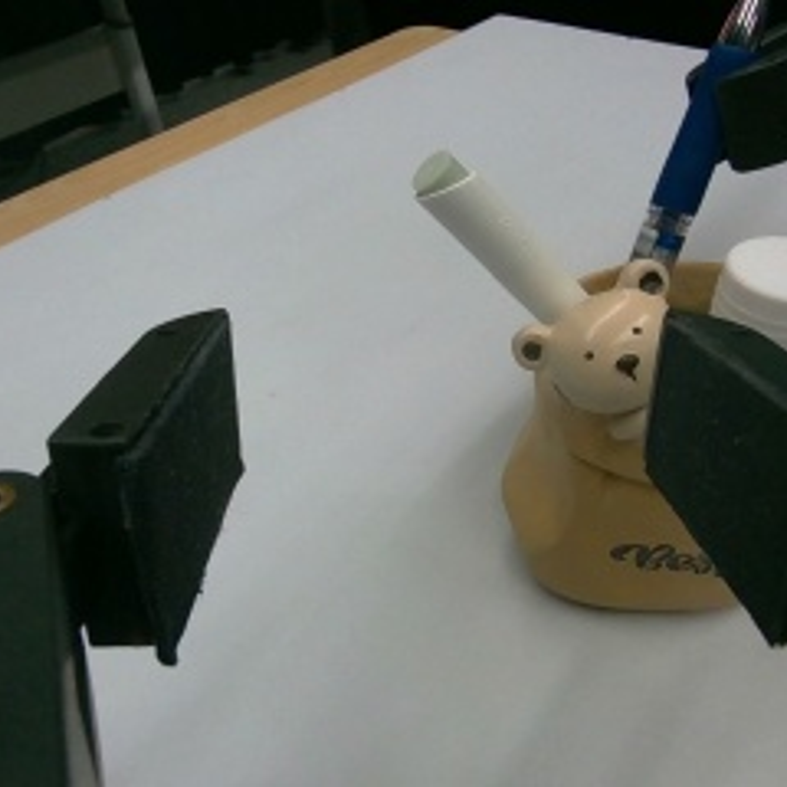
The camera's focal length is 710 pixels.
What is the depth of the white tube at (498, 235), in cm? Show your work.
Physical size ~ 1.2 cm
Opposite edges: (475, 259), (517, 217)
Apparent size = sqrt((517 - 475)**2 + (259 - 217)**2) = 59 px
Depth = focal length * physical size / apparent size = 710 * 1.2 / 59 = 14.4 cm
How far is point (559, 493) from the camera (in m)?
0.19
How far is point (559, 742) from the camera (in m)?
0.18
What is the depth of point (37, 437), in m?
0.28
